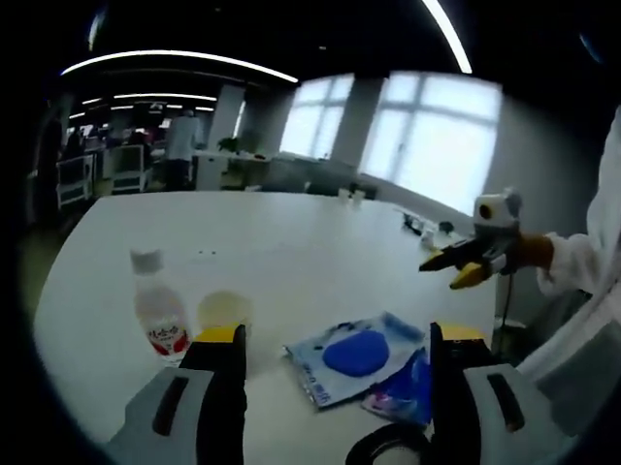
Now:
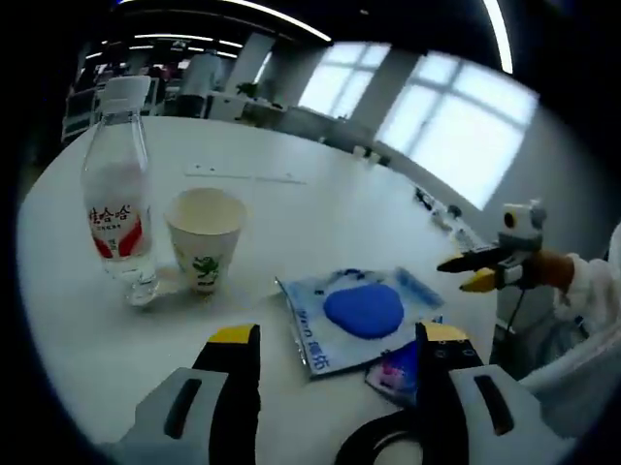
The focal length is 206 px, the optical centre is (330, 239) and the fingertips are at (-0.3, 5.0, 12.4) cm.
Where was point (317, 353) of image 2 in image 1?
[321, 392]
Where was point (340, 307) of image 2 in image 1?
[335, 356]
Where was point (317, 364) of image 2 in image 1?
[322, 399]
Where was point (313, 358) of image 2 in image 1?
[318, 396]
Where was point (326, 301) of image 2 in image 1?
[324, 354]
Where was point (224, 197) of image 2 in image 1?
[232, 296]
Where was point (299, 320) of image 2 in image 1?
[304, 371]
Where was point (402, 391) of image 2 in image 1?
[391, 411]
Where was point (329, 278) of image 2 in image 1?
[324, 335]
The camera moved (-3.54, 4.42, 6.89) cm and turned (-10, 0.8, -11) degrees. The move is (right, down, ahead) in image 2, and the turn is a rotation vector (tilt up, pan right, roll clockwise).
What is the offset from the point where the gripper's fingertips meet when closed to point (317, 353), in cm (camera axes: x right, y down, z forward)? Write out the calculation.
Same point in image 1: (321, 392)
Lens distortion: too large to triangulate
Depth by eye ≈ 16.2 cm
Right of the camera ≈ -1.1 cm
Down from the camera ≈ 10.1 cm
From the fingertips = (right, down, depth) - fingertips = (-1.1, 10.1, 16.2) - (-0.3, 5.0, 12.4) = (-0.8, 5.1, 3.8) cm
Is that point where the fingertips would close? no
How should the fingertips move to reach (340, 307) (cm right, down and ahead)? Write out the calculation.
Same point in image 1: (335, 356)
Lens distortion: too large to triangulate
Depth by eye ≈ 21.7 cm
Right of the camera ≈ 1.0 cm
Down from the camera ≈ 7.5 cm
From the fingertips = (right, down, depth) - fingertips = (1.0, 7.5, 21.7) - (-0.3, 5.0, 12.4) = (1.3, 2.5, 9.3) cm
Is that point where the fingertips would close? no
